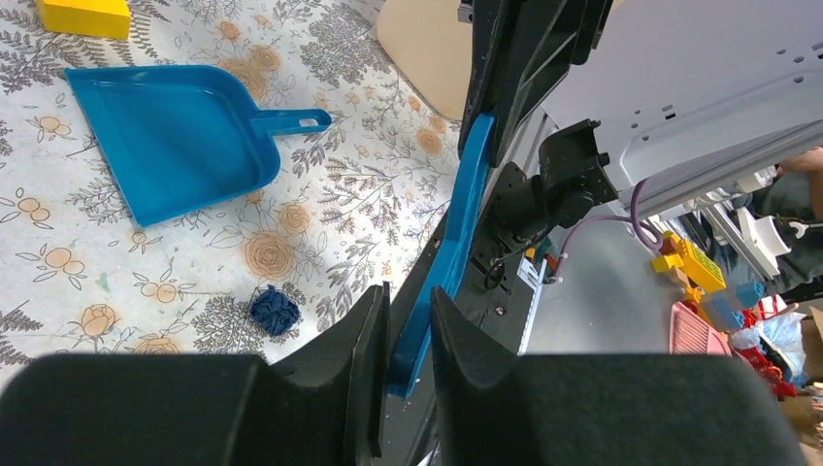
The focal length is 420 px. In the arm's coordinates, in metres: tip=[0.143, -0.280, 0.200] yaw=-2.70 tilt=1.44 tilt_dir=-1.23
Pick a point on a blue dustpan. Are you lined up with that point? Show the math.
Blue dustpan: pixel (183, 131)
Where the gripper would land if lowered straight down: (245, 380)
Offset right in the picture ≈ -0.086 m
Offset up in the picture ≈ 0.177 m
Picture right, in the arm's axes = (cos(yaw), sin(yaw)) = (cos(-2.70), sin(-2.70)) = (-0.904, -0.427)
Picture up, in the arm's axes = (-sin(yaw), cos(yaw)) = (0.427, -0.904)
Move = offset right * picture right + offset up * picture up = -0.086 * (-0.904, -0.427) + 0.177 * (0.427, -0.904) = (0.153, -0.123) m
Target = tip + move = (0.143, -0.280) + (0.153, -0.123) = (0.296, -0.403) m
Distance to move = sqrt(0.153^2 + (-0.123)^2) = 0.196 m
Lined up (within 0.02 m)? 0.196 >= 0.02, so no
